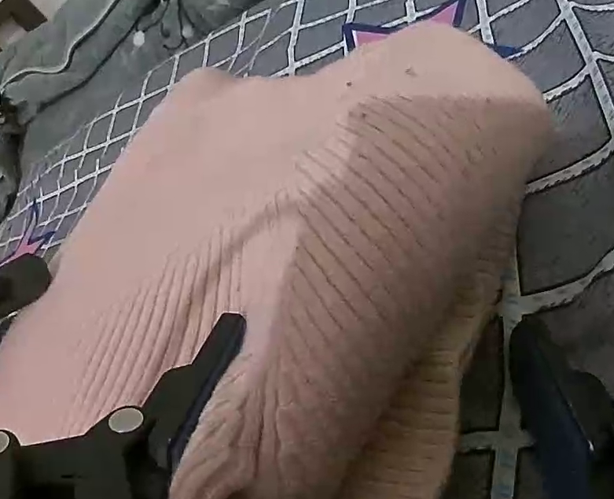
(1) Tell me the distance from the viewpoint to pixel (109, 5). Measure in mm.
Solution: 479
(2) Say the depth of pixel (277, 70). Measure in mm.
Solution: 303
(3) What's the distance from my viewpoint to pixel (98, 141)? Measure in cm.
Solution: 46.5
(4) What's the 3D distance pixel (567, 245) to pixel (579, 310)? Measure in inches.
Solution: 0.8
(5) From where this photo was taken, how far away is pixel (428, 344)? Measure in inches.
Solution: 4.0
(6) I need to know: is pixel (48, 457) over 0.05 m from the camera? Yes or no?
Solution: Yes
